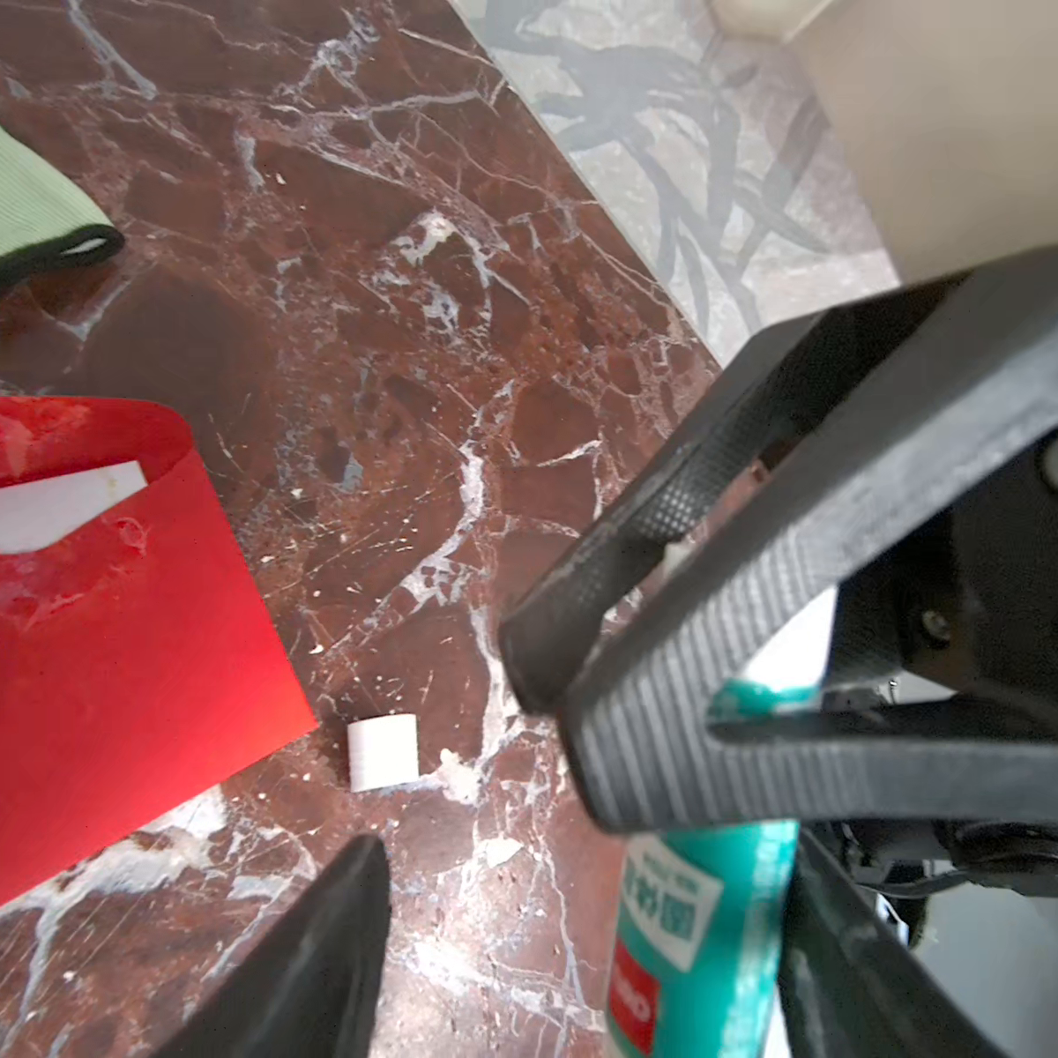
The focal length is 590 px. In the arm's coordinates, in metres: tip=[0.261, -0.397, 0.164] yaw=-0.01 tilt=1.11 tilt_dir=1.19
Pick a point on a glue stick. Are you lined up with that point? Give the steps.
Glue stick: pixel (699, 925)
Going straight down, the gripper lands at: (579, 862)
Error right in the image ≈ 0.003 m
Error up in the image ≈ -0.008 m
Image right, in the arm's axes = (cos(yaw), sin(yaw)) = (cos(-0.01), sin(-0.01)) = (1.000, -0.010)
Image up, in the arm's axes = (-sin(yaw), cos(yaw)) = (0.010, 1.000)
Move = error right × image right + error up × image up = 0.003 × (1.000, -0.010) + (-0.008) × (0.010, 1.000) = (0.003, -0.008) m
New position = tip + move = (0.261, -0.397) + (0.003, -0.008) = (0.264, -0.405) m
Distance to move = √(0.003² + (-0.008)²) = 0.009 m
Lined up (within 0.02 m)? 0.009 < 0.02, so yes
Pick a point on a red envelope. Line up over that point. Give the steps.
Red envelope: pixel (10, 659)
Going straight down, the gripper lands at: (579, 862)
Error right in the image ≈ -0.100 m
Error up in the image ≈ 0.051 m
Image right, in the arm's axes = (cos(yaw), sin(yaw)) = (cos(-0.01), sin(-0.01)) = (1.000, -0.010)
Image up, in the arm's axes = (-sin(yaw), cos(yaw)) = (0.010, 1.000)
Move = error right × image right + error up × image up = -0.100 × (1.000, -0.010) + 0.051 × (0.010, 1.000) = (-0.099, 0.052) m
New position = tip + move = (0.261, -0.397) + (-0.099, 0.052) = (0.162, -0.345) m
Distance to move = √((-0.099)² + 0.052²) = 0.112 m
Lined up before moving (within 0.02 m)? 0.112 ≥ 0.02, so no
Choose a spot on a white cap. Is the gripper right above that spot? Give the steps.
White cap: pixel (382, 751)
Going straight down, the gripper lands at: (579, 862)
Error right in the image ≈ 0.010 m (as if seen from straight overhead; perspective puts the point's pixel left of the landing spot)
Error up in the image ≈ 0.036 m
Image right, in the arm's axes = (cos(yaw), sin(yaw)) = (cos(-0.01), sin(-0.01)) = (1.000, -0.010)
Image up, in the arm's axes = (-sin(yaw), cos(yaw)) = (0.010, 1.000)
Move = error right × image right + error up × image up = 0.010 × (1.000, -0.010) + 0.036 × (0.010, 1.000) = (0.010, 0.036) m
New position = tip + move = (0.261, -0.397) + (0.010, 0.036) = (0.271, -0.361) m
Distance to move = √(0.010² + 0.036²) = 0.037 m
Lined up (within 0.02 m)? 0.037 ≥ 0.02, so no
